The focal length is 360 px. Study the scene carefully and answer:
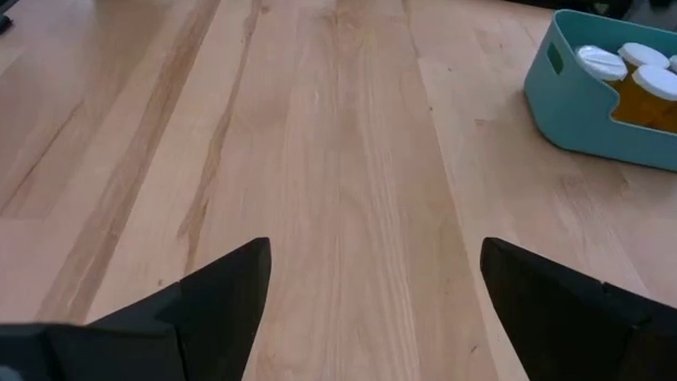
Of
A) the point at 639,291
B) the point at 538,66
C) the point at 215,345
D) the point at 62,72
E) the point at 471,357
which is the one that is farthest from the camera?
the point at 538,66

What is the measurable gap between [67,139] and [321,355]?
9.46 inches

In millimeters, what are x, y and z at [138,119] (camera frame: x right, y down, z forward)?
(-161, -57, 285)

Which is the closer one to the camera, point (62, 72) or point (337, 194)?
point (337, 194)

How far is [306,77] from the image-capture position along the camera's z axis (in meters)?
0.355

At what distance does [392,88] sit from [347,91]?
0.050m

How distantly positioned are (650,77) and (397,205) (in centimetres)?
27.6

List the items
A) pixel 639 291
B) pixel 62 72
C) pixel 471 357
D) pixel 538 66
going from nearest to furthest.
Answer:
1. pixel 471 357
2. pixel 639 291
3. pixel 62 72
4. pixel 538 66

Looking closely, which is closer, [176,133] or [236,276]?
[236,276]

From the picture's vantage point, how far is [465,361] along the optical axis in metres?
0.209

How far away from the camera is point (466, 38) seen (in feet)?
1.510

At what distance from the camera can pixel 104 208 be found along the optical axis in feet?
0.767

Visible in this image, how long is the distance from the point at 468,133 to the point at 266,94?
0.641 feet

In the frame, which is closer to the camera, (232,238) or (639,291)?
(232,238)

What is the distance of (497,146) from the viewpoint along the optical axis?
33.6 cm

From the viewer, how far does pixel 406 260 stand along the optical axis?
24.6cm

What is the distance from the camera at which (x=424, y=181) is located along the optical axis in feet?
0.963

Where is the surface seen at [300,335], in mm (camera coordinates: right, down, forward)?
(-22, 84, 204)

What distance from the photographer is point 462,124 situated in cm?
34.9

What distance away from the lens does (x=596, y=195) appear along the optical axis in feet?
1.039

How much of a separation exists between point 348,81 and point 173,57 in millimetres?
171

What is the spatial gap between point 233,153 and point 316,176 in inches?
2.64

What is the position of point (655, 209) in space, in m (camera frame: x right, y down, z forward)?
(0.289, 0.017, 0.318)
